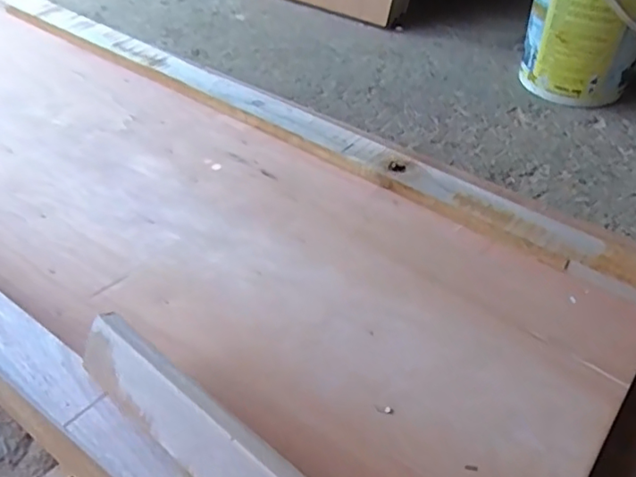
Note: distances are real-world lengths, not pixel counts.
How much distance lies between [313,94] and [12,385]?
989 mm

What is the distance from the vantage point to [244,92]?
52.04 inches

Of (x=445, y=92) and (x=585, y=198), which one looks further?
(x=445, y=92)

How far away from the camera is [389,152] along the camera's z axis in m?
1.138

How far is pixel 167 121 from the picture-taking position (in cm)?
124.2

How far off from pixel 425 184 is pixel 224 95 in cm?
50.7

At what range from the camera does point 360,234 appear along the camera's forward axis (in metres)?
1.033

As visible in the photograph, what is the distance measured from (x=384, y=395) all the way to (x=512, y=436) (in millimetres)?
173

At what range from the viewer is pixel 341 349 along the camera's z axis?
855mm

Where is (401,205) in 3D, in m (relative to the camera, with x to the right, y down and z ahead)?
(0.153, -0.058, 1.067)

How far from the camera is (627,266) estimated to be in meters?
0.920

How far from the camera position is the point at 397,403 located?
2.581 feet

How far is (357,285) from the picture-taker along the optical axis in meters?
0.945

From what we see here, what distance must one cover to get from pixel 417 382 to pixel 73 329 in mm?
515

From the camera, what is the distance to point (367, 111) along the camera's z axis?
146.2 cm

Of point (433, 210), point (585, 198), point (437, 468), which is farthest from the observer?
point (585, 198)

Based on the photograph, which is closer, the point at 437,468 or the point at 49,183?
the point at 437,468

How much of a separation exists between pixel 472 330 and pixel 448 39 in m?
1.145

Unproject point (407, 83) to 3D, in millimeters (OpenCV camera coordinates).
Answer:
(235, -397, 1533)

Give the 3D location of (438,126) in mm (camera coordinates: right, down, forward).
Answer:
(286, -263, 1395)

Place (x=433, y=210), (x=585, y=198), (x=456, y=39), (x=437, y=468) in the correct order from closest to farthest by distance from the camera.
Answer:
(x=437, y=468), (x=433, y=210), (x=585, y=198), (x=456, y=39)

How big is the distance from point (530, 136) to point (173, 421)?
1050 mm

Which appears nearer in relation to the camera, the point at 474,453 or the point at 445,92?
the point at 474,453
